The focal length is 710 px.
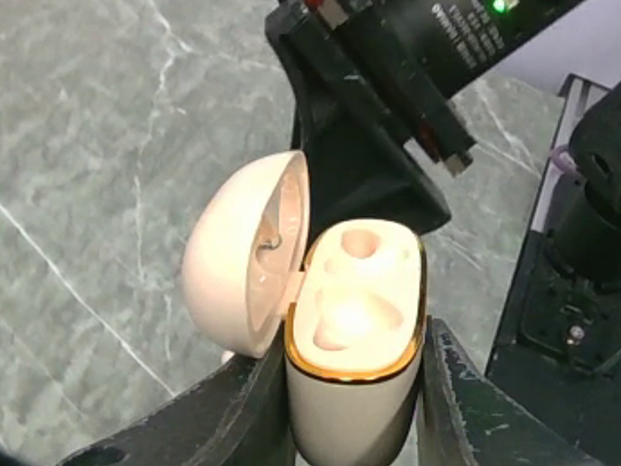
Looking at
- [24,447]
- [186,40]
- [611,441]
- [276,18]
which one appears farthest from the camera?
[186,40]

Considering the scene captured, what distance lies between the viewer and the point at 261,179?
123 millimetres

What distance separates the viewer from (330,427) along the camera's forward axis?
0.365ft

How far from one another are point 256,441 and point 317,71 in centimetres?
16.8

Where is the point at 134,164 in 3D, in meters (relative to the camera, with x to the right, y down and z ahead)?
(-0.120, -0.047, 0.504)

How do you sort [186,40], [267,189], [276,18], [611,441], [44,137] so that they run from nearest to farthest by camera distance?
1. [267,189]
2. [276,18]
3. [611,441]
4. [44,137]
5. [186,40]

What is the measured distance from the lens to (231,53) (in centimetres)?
62.7

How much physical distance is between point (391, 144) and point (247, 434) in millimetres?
185

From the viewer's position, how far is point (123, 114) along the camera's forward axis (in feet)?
1.769

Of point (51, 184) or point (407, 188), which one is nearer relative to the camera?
point (407, 188)

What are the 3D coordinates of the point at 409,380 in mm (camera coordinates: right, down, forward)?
(16, 23, 111)

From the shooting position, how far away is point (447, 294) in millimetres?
472

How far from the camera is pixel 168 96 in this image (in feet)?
1.857

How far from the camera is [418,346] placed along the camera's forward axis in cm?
11.2

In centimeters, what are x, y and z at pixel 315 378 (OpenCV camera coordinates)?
(0.1, 2.2, 10.6)

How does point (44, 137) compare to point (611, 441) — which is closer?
point (611, 441)

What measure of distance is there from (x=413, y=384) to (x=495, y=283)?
0.391 m

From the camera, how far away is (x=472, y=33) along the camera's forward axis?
0.258 metres

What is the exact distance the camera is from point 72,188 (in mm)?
477

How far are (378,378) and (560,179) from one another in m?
0.521

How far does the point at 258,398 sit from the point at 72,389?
30.5cm

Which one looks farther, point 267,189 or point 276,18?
point 276,18

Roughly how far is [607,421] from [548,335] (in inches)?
2.58
